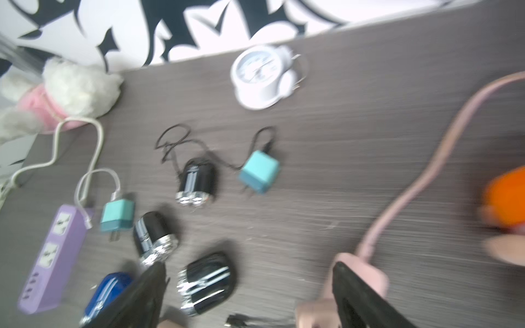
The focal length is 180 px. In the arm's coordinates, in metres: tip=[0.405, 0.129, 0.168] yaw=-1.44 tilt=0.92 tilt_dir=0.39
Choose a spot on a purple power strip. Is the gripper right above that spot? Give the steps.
Purple power strip: pixel (44, 286)
Spot straight below the gripper: (294, 259)
Offset right in the image ≈ -0.401 m
Offset up in the image ≈ -0.045 m
Image right, in the arm's axes = (cos(yaw), sin(yaw)) = (cos(-1.44), sin(-1.44)) = (0.130, -0.991)
Image up, in the arm's axes = (-sin(yaw), cos(yaw)) = (0.991, 0.130)
Move = offset right × image right + offset up × image up = -0.401 × (0.130, -0.991) + (-0.045) × (0.991, 0.130) = (-0.097, 0.392) m
Target = tip + move = (0.405, 0.129) + (-0.097, 0.392) = (0.308, 0.521) m
Length of the move = √((-0.097)² + 0.392²) = 0.404 m
Lined up (within 0.02 m)? 0.404 ≥ 0.02, so no
